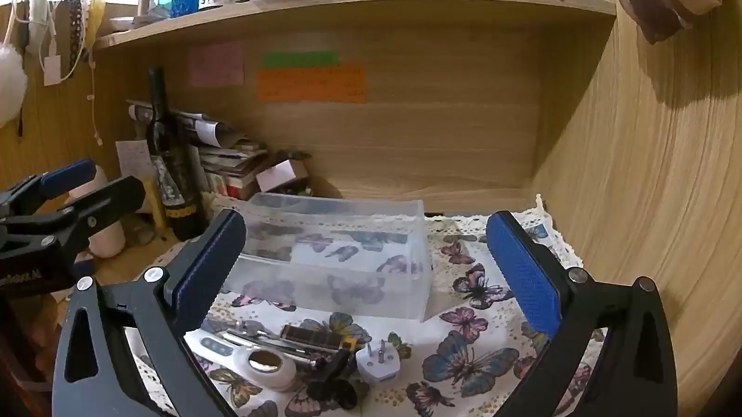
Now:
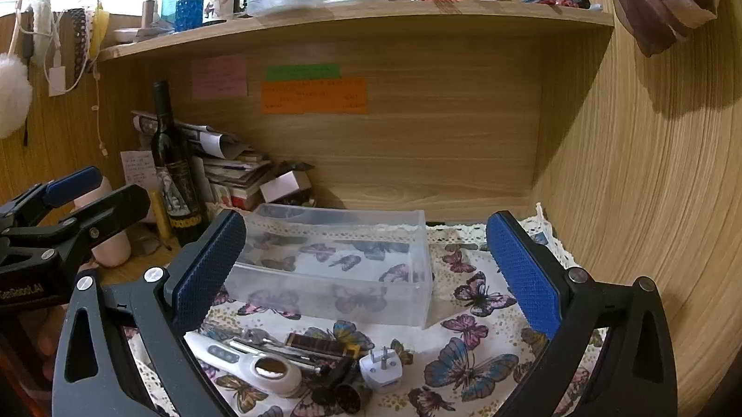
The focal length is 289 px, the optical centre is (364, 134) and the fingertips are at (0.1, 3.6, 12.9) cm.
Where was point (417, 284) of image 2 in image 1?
[415, 276]
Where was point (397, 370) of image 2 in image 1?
[395, 364]
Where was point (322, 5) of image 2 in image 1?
out of view
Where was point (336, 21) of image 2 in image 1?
[334, 4]
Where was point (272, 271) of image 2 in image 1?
[267, 261]
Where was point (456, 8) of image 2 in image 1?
out of view
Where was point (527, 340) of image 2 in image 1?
[528, 334]
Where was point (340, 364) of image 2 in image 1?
[336, 357]
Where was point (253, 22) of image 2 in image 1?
[250, 6]
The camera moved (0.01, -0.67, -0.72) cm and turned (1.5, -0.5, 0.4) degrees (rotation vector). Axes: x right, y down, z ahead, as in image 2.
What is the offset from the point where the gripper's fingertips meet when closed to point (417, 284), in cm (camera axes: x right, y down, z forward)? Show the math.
Match in image 1: (415, 276)
Lens distortion: too large to triangulate
Depth by eye ~ 25.7 cm
Right of the camera ~ 5.2 cm
Down from the camera ~ 15.0 cm
Offset = (right, down, depth) - fingertips = (5.2, 15.0, 25.7) - (0.1, 3.6, 12.9) = (5.1, 11.4, 12.8) cm
Between the fingers? no
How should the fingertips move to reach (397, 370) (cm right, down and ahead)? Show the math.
Match in image 1: (395, 364)
Lens distortion: too large to triangulate
Depth by eye ~ 19.4 cm
Right of the camera ~ 3.0 cm
Down from the camera ~ 21.3 cm
Offset = (right, down, depth) - fingertips = (3.0, 21.3, 19.4) - (0.1, 3.6, 12.9) = (2.9, 17.7, 6.5) cm
Between the fingers? no
